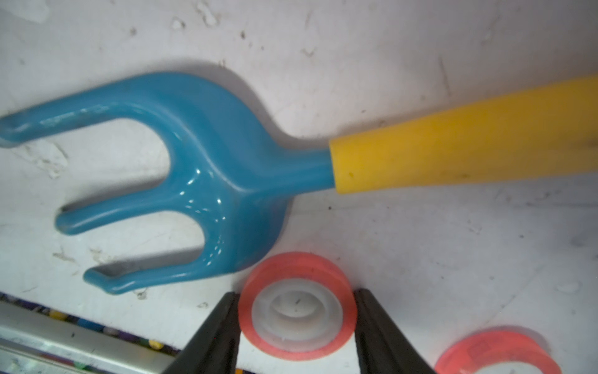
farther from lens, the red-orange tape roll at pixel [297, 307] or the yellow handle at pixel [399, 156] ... red-orange tape roll
